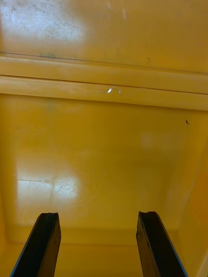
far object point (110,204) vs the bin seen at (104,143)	Point (110,204).
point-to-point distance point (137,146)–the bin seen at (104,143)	5 cm.
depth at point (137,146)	25 cm.
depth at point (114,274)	29 cm.
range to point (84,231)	31 cm.
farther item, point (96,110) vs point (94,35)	Point (96,110).
